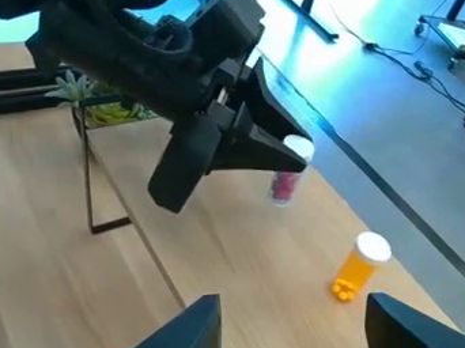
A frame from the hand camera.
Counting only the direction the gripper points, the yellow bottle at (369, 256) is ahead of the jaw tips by 197 mm.
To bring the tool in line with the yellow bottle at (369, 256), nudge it right.
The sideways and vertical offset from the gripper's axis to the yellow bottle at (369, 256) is 68 mm to the right and 70 mm down.
